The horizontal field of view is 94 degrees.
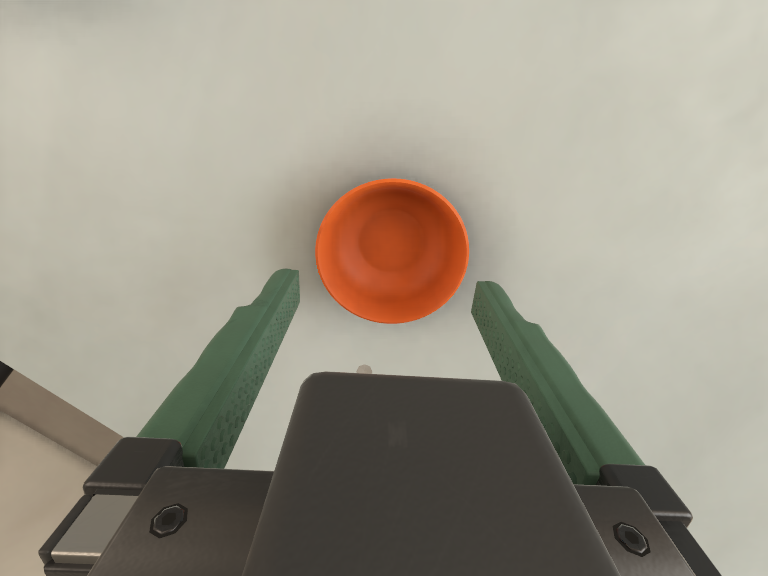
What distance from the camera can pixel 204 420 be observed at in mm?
82

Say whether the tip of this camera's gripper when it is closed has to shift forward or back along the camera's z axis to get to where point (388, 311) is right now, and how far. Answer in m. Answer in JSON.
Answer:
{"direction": "forward", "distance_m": 0.040}

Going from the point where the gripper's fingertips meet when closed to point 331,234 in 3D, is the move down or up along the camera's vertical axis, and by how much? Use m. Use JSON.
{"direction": "up", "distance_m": 0.030}

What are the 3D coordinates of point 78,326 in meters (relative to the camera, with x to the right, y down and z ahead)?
(-0.208, 0.026, 0.245)

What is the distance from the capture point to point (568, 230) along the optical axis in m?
0.216

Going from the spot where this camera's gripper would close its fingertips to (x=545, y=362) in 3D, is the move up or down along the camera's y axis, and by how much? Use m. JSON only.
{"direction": "down", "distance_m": 0.021}

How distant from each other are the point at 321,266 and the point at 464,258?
0.246 ft

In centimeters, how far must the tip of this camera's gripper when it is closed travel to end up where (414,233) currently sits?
5.5

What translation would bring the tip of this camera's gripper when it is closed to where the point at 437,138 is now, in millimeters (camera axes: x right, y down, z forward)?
(27, -82, 26)

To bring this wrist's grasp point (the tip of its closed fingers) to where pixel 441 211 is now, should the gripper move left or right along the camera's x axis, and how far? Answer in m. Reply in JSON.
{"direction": "right", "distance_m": 0.029}

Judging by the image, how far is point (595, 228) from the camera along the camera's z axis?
0.215 metres

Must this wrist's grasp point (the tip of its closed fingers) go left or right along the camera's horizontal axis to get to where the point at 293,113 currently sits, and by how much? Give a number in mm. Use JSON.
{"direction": "left", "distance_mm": 49}

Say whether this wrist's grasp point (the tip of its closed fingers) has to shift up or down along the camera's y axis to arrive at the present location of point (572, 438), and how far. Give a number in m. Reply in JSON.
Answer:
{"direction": "down", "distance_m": 0.033}

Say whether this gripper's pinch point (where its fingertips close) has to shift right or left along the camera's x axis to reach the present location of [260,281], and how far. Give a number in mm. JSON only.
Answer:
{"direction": "left", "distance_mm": 80}

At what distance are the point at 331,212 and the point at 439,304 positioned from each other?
0.250 feet

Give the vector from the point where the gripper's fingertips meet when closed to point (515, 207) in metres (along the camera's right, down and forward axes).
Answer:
(0.075, -0.048, 0.041)

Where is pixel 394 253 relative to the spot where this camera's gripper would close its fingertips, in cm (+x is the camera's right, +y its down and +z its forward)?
(0.5, -2.2, 4.6)

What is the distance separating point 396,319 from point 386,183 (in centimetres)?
7.5

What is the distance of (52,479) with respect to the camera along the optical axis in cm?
122.6

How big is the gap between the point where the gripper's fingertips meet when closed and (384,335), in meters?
0.085
